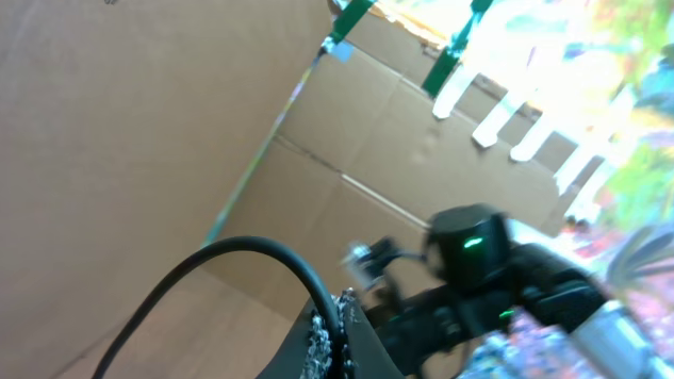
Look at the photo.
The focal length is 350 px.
Out of the point at <383, 357> and the point at <590, 81>, closest to the camera is the point at <383, 357>.
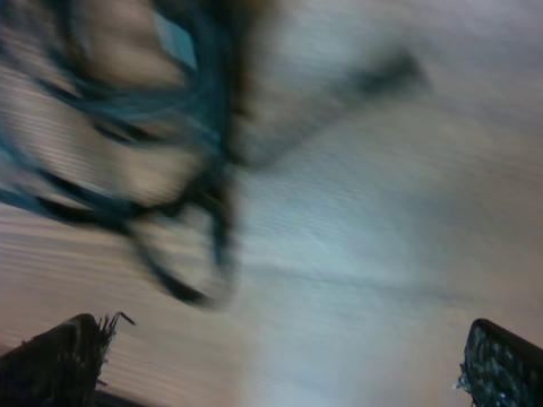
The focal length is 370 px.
Out of the point at <140, 198> and the point at <509, 89>, closest to the camera is the point at <509, 89>.
